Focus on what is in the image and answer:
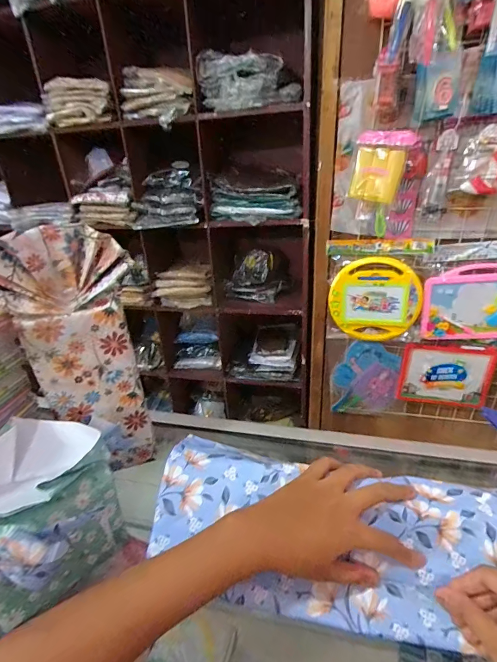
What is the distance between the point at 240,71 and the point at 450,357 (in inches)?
42.89

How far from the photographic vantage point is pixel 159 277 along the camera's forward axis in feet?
4.761

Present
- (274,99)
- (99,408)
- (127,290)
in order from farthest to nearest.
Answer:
(127,290) → (274,99) → (99,408)

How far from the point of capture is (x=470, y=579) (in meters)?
0.282

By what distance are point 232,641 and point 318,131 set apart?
1214 millimetres

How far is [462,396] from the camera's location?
1237 millimetres

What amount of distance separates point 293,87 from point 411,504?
41.56 inches

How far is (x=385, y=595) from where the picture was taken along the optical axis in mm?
303

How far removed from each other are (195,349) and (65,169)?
0.859 meters

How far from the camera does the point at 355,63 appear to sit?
35.76 inches

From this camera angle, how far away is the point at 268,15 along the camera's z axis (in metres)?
0.909

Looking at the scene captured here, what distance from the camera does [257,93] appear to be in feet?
3.247

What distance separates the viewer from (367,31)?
86.7cm

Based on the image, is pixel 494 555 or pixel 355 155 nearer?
pixel 494 555

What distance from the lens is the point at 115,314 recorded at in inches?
14.82

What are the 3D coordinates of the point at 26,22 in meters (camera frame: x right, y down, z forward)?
(-0.668, -0.929, 1.061)

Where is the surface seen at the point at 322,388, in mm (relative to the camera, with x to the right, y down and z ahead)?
(292, 227, 1385)

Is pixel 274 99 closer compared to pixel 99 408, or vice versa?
pixel 99 408

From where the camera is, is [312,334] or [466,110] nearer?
[466,110]

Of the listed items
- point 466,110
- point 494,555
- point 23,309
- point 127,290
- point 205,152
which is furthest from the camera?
point 127,290

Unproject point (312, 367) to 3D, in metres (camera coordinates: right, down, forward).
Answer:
(0.248, 0.141, 1.370)

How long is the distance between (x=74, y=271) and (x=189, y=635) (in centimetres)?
65.5

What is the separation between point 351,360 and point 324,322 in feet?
0.586
